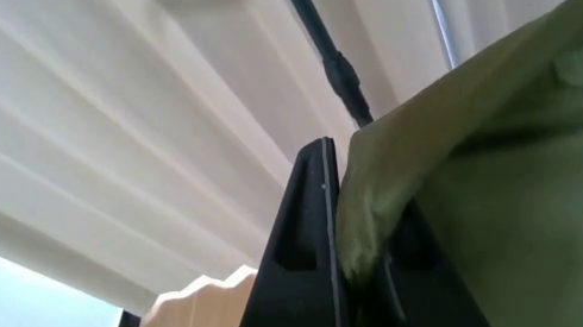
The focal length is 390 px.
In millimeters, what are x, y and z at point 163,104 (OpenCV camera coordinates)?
(-249, -117, 777)

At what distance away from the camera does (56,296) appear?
1.28 metres

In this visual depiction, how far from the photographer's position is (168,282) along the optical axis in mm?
1407

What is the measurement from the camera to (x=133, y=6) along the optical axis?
0.61 metres

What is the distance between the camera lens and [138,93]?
0.75 meters

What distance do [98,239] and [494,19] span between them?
1.13 m

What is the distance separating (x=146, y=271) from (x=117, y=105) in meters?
0.75

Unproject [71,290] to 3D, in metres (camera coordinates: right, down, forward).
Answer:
(-0.734, 0.427, 1.329)

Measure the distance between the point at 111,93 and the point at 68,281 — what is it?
0.76 m

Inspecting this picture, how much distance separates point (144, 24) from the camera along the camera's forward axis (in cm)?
64.0

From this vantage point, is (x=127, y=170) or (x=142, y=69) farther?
(x=127, y=170)

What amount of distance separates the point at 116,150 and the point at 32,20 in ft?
1.00

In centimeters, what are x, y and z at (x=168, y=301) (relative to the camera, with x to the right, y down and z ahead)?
(-47.3, 53.2, 151.3)

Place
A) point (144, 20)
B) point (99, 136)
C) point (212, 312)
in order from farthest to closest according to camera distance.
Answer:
point (212, 312)
point (99, 136)
point (144, 20)

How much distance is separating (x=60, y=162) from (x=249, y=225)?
49.3 centimetres

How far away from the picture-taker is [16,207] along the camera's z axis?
1013 mm

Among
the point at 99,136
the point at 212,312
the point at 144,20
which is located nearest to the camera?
the point at 144,20

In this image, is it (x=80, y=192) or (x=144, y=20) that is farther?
(x=80, y=192)

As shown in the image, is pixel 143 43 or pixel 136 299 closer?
pixel 143 43

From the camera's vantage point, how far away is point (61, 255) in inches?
47.26

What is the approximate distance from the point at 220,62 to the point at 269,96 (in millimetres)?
121

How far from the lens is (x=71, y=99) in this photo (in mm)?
759

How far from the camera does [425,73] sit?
72.2 centimetres
